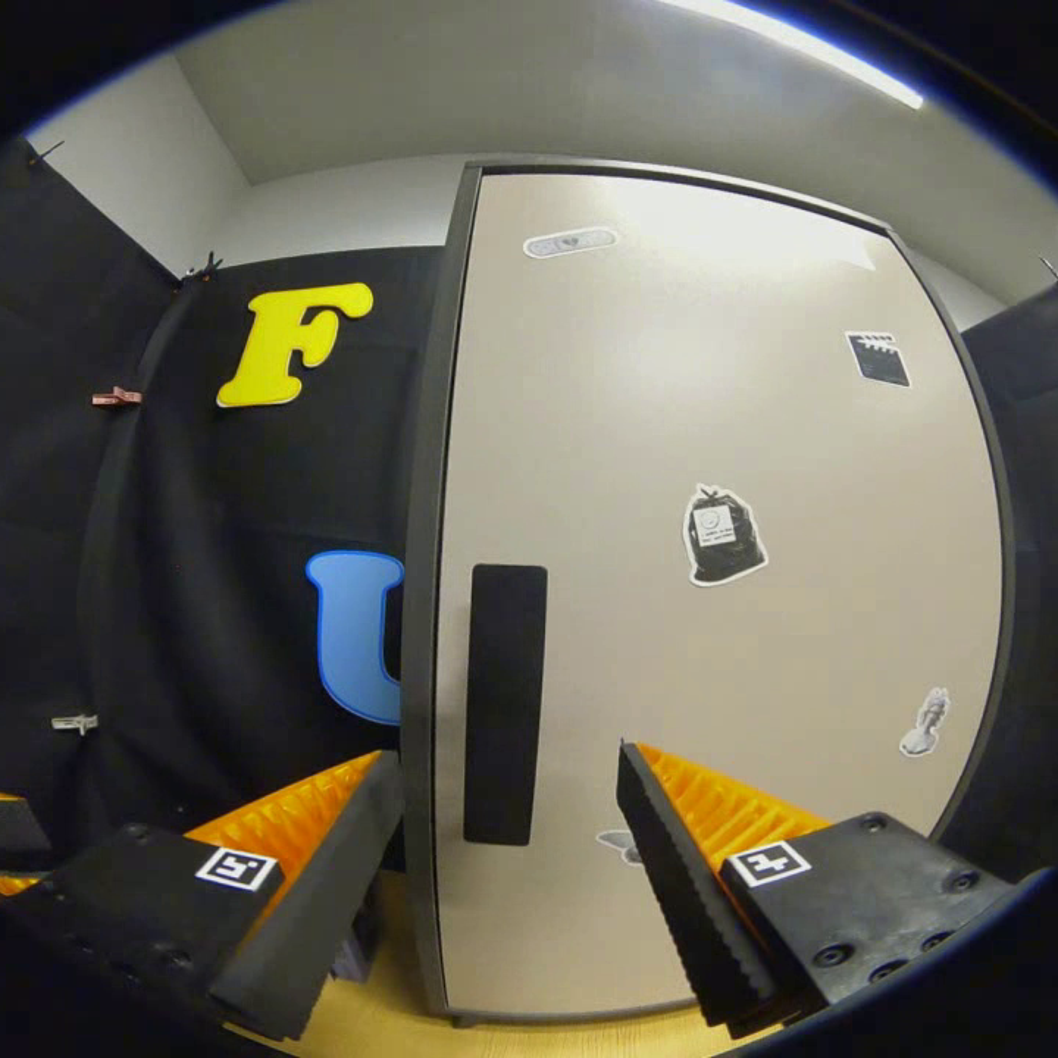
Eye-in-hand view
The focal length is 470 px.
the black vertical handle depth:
0.199 m.
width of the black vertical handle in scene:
0.035 m.
